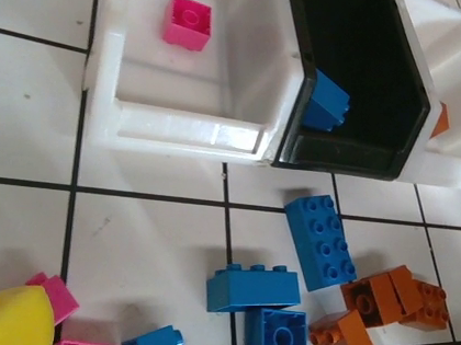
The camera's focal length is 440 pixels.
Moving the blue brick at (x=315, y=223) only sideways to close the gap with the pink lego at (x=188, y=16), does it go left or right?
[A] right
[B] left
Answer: B
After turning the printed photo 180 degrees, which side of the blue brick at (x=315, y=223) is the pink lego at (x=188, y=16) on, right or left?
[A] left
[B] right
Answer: B
